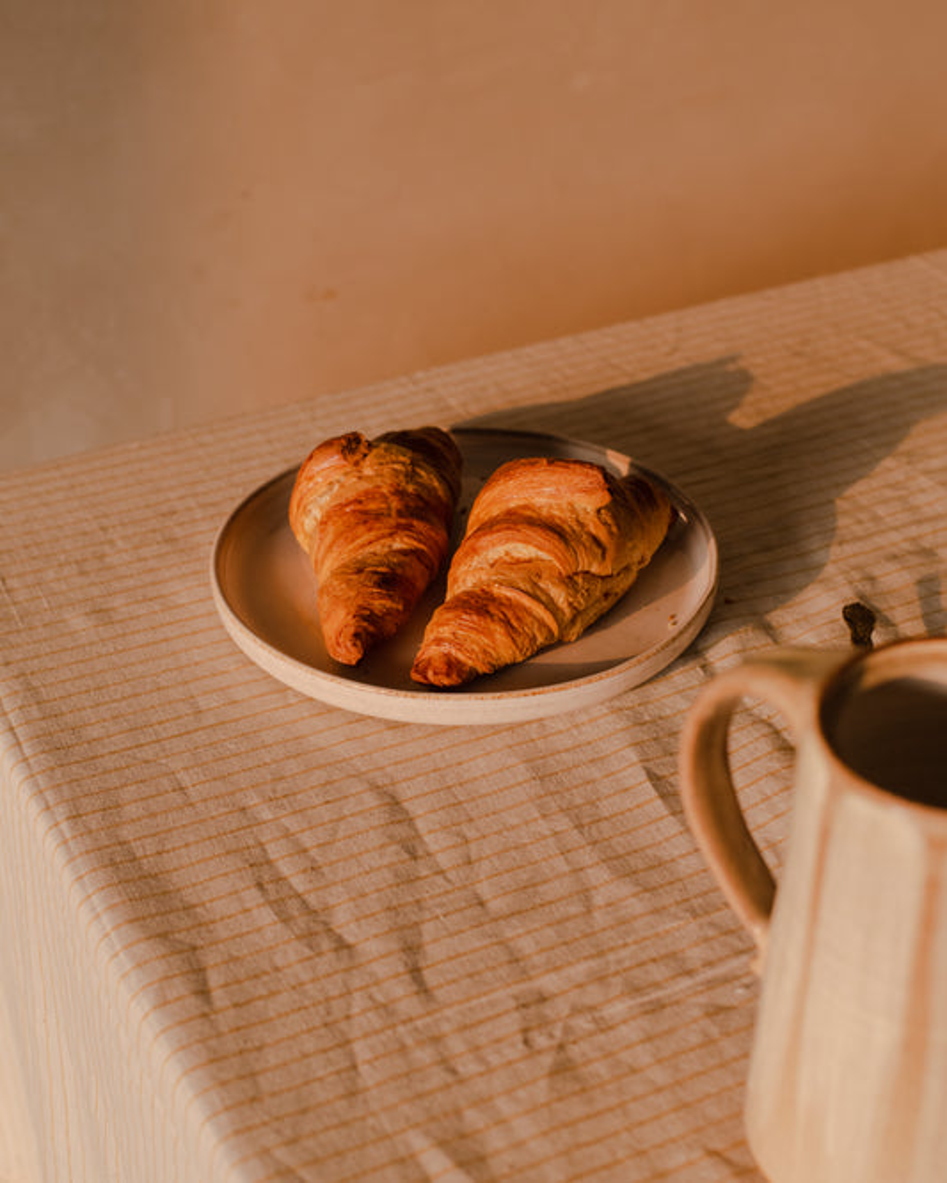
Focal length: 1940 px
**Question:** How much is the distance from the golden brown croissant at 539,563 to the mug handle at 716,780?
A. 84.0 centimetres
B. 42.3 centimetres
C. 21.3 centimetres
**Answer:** C

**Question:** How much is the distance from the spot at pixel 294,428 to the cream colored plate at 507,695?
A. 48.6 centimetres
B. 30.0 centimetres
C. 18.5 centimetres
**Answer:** B

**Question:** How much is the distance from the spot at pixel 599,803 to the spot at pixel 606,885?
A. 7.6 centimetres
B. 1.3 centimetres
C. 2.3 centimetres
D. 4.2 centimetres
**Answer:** D

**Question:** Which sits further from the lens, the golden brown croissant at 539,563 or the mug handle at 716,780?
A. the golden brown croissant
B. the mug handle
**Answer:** A

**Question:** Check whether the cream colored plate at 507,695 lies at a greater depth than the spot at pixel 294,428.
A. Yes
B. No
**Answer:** B

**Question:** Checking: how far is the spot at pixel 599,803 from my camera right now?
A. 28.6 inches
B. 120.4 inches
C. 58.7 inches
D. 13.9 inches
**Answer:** A

